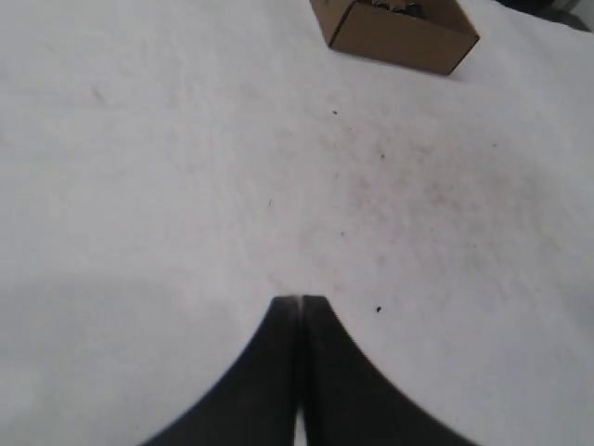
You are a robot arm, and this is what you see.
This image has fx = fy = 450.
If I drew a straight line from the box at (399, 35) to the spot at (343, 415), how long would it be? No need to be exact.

424 millimeters

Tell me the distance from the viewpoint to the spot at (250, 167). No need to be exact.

310 millimeters

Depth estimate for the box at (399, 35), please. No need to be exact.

433 millimeters

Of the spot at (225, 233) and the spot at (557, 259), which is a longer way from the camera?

the spot at (557, 259)

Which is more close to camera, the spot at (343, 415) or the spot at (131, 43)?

the spot at (343, 415)

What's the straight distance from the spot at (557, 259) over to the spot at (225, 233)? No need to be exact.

287 millimeters

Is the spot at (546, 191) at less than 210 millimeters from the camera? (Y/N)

N

